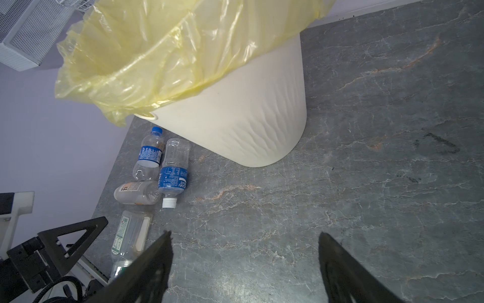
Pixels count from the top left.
Tell me the distance from the camera to the Pocari bottle @ (174, 174). Give it in cm. Round it. Digits only.
Answer:
41
What left-right shift would put the TCP in line with the Pocari bottle @ (174, 174) (cm)? Round it. Digits only. Count left as positive.
Answer:
17
